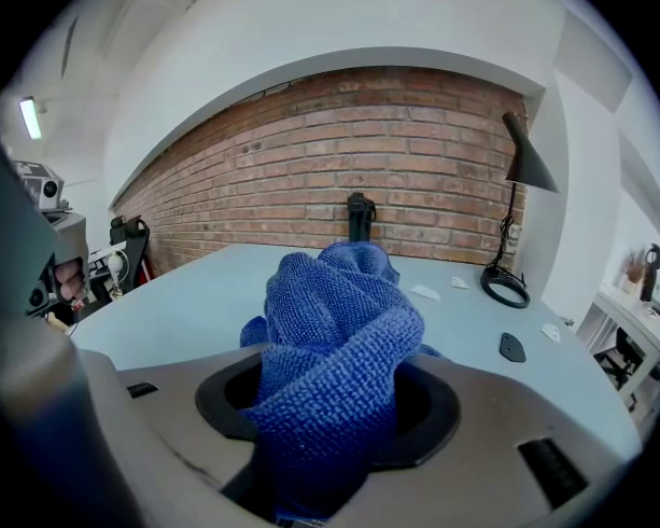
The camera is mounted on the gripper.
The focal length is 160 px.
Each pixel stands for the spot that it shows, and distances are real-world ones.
**Measure how far the spot at (x=374, y=364) and the spot at (x=377, y=291) are from each other.**
About 0.036 m, straight-line.

**Depth of the spot at (x=295, y=155) from the viewer?**
Roughly 0.549 m from the viewpoint.

**From this vantage point, how far off is the spot at (x=427, y=128)?**
0.388 m from the camera.

**Estimate depth: the spot at (x=186, y=294).**
The camera is 0.343 m from the spot at (x=186, y=294).

